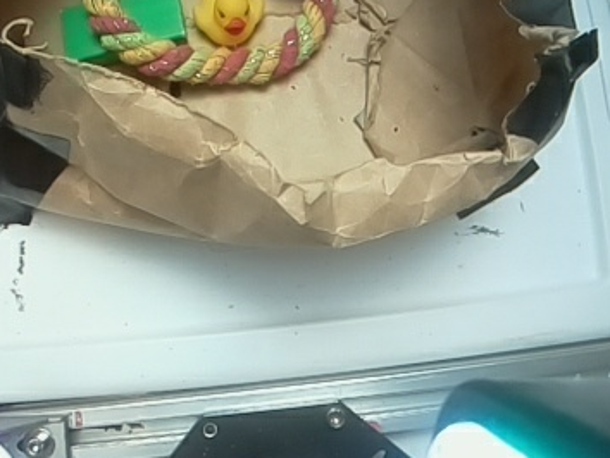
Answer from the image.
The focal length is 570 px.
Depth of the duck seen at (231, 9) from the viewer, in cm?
I'd say 27.9 cm.
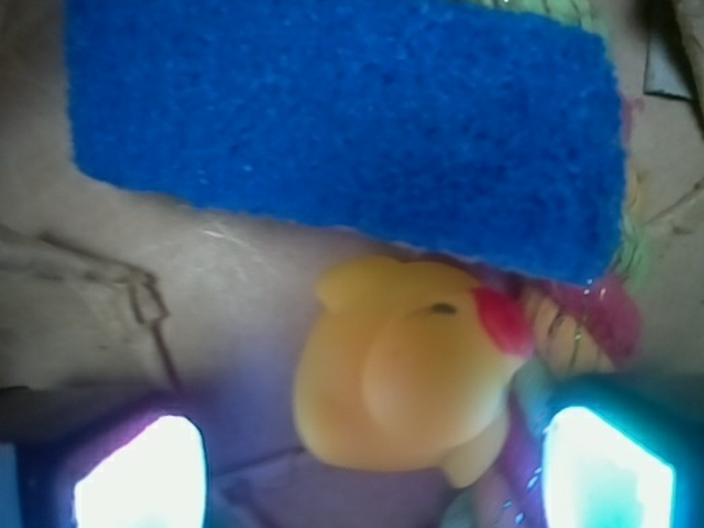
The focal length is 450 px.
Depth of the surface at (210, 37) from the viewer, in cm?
I'd say 5.6 cm.
